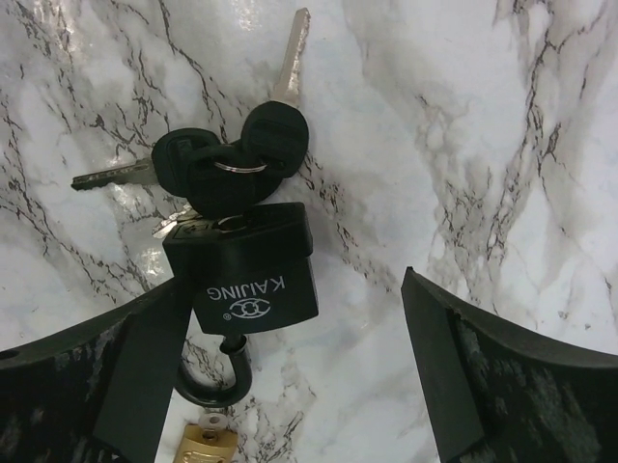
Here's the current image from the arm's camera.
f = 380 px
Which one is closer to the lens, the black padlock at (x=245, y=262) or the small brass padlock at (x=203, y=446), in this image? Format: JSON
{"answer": "black padlock"}
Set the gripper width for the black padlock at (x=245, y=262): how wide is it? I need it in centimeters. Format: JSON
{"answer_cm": 4.7}
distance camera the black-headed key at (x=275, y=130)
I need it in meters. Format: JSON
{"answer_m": 0.145}
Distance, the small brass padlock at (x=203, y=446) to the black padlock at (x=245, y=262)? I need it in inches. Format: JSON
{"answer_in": 4.7}
